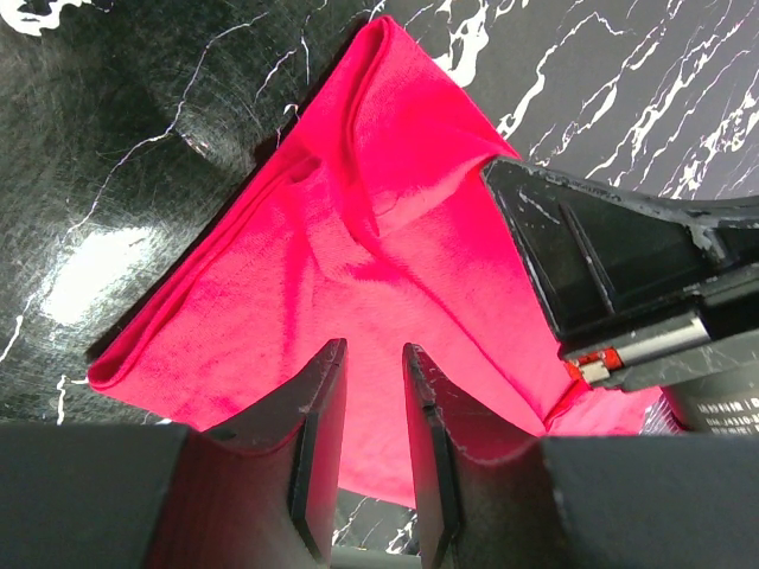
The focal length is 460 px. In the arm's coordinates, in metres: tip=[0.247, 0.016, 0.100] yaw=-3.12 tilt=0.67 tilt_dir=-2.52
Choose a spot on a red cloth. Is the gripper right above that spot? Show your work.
Red cloth: pixel (368, 237)
Spot straight below the gripper: (274, 253)
Error right in the picture: about 0.050 m
Error up in the picture: about -0.002 m
Picture right, in the arm's axes = (cos(yaw), sin(yaw)) = (cos(-3.12), sin(-3.12)) = (-1.000, -0.022)
Picture up, in the arm's axes = (-sin(yaw), cos(yaw)) = (0.022, -1.000)
Move = error right * picture right + error up * picture up = 0.050 * (-1.000, -0.022) + (-0.002) * (0.022, -1.000) = (-0.050, 0.001) m
Goal = tip + move = (0.247, 0.016) + (-0.050, 0.001) = (0.197, 0.017) m
Distance to move = sqrt((-0.050)^2 + 0.001^2) = 0.050 m
Lined up (within 0.02 m)? 0.050 >= 0.02, so no
